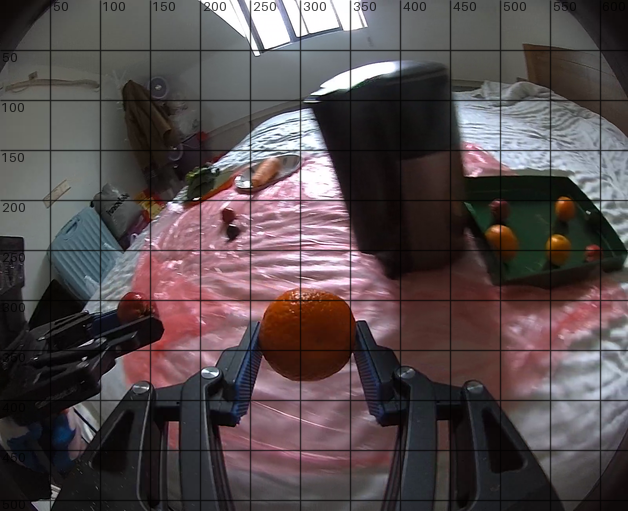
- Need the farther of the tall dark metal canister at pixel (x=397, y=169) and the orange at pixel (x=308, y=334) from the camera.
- the tall dark metal canister
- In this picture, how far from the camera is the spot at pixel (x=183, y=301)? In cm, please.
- around 32.9 cm
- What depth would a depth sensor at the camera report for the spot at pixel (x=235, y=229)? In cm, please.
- around 43.8 cm
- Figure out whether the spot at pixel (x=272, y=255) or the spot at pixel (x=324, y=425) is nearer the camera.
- the spot at pixel (x=324, y=425)
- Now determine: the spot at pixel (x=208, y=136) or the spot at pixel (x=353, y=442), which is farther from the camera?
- the spot at pixel (x=208, y=136)
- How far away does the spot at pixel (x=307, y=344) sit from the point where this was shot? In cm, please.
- around 9.5 cm
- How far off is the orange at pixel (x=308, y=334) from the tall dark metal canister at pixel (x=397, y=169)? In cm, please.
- around 17.0 cm
